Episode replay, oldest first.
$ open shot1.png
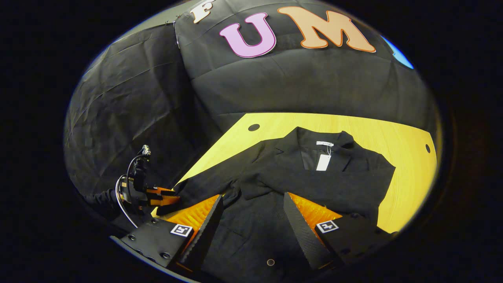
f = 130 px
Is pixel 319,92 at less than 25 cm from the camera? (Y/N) N
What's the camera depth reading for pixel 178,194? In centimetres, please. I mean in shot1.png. about 35.6 cm
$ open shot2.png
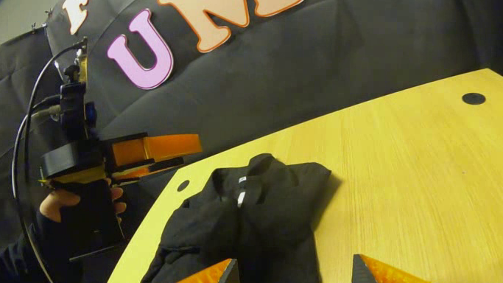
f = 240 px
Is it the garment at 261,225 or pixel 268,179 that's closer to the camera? the garment at 261,225
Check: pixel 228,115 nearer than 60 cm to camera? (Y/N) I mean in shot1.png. N
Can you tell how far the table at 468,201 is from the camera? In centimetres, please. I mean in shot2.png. about 18.7 cm
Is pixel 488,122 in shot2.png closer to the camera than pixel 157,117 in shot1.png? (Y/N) Y
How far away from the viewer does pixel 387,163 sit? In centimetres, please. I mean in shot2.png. about 32.7 cm
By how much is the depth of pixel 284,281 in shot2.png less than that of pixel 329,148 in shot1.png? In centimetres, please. 7.0 cm
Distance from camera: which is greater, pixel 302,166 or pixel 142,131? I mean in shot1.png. pixel 142,131
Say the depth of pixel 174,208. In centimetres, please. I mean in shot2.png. about 60.1 cm
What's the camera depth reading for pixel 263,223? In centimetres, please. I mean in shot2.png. about 33.7 cm
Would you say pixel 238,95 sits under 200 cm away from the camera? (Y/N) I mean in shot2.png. Y
